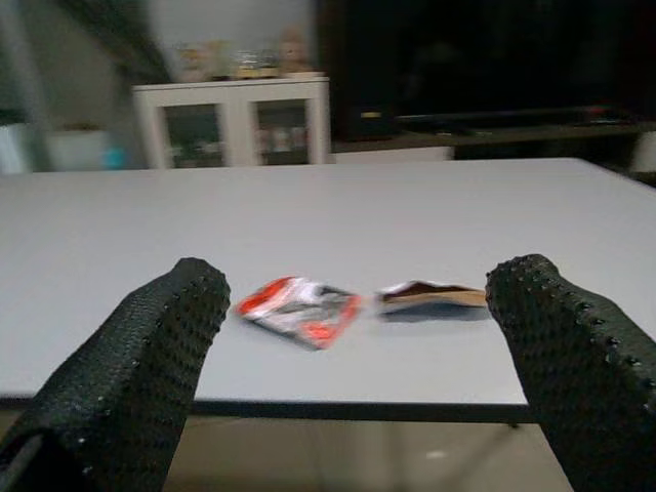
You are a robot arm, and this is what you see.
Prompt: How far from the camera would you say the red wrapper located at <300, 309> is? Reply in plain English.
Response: Roughly 33.6 centimeters.

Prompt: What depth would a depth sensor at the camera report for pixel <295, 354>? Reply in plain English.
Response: About 30.0 centimeters.

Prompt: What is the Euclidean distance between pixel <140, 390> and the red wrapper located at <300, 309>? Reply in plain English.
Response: Just about 27.6 centimeters.

